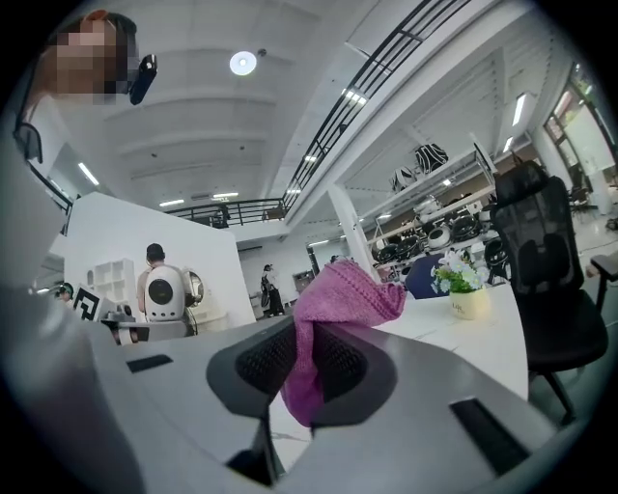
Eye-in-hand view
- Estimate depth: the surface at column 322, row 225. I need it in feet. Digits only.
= 18.1
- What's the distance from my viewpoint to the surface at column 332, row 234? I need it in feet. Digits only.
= 20.7
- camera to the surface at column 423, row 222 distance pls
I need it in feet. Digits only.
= 4.6
